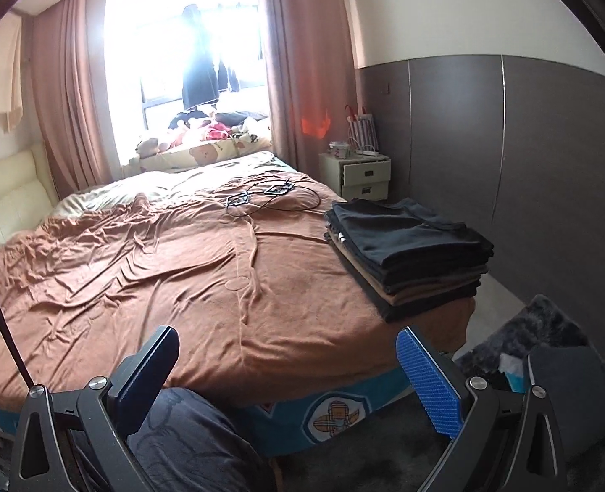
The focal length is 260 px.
estimated depth of the point at (x=463, y=321): 18.6 inches
can see the white nightstand: Yes
